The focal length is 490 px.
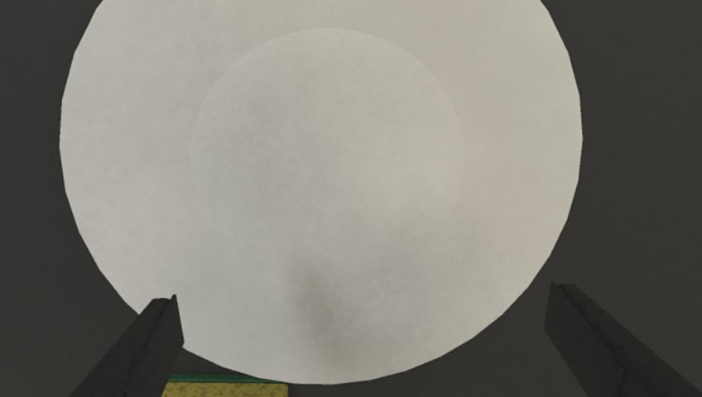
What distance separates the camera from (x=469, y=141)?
0.25 meters

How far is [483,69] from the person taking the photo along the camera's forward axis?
0.23 meters

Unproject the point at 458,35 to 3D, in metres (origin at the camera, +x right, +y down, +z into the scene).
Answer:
(0.049, -0.074, 0.222)

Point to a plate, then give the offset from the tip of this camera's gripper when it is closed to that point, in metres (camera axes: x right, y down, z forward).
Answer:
[321,171], offset (-0.019, -0.047, 0.108)

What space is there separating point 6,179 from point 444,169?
0.22m

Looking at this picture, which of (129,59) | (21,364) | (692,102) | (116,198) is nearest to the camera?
(129,59)

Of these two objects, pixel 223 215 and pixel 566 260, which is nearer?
pixel 223 215

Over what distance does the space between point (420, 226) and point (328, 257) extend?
0.176ft

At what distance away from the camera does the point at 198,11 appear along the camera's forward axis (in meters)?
0.21

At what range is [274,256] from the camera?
0.27 metres

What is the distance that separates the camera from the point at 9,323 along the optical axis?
0.900ft

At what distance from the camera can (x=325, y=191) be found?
9.97 inches

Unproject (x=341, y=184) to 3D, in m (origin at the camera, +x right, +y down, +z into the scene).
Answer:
(-0.005, -0.007, 0.253)

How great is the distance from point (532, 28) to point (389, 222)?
0.381 ft

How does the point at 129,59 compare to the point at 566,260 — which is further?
the point at 566,260

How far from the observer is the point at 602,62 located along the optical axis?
242mm

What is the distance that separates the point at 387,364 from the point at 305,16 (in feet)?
0.62

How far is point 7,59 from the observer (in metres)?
0.22
